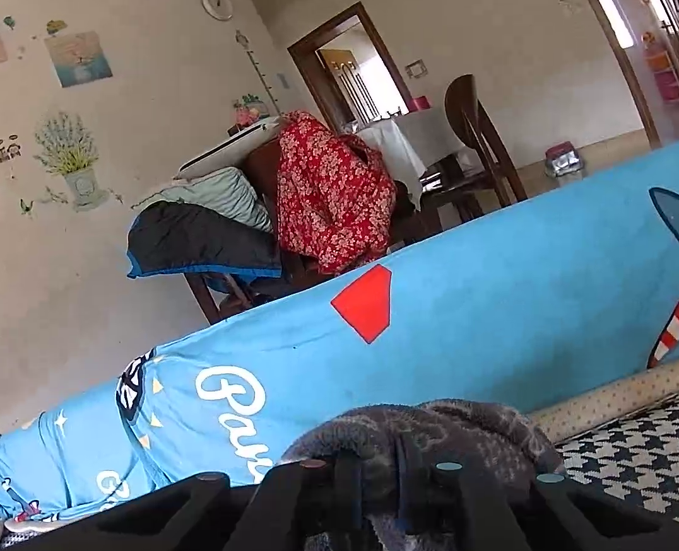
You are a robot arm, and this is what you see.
> I want to know how far the spot at [445, 314] is from the camera.
1) 0.38 m
2) 0.89 m
3) 0.58 m
4) 0.25 m
1
> Seen from the camera, which is farther off, the spot at [529, 44] or the spot at [151, 463]?
1) the spot at [529, 44]
2) the spot at [151, 463]
1
> checking depth order, the spot at [171, 280] or the spot at [255, 77] nearer the camera?
1) the spot at [255, 77]
2) the spot at [171, 280]
2
> Measure the straight-line distance from the spot at [445, 314] to the spot at [529, 44].
1) 7.54 m
2) 3.63 m
3) 5.23 m
2
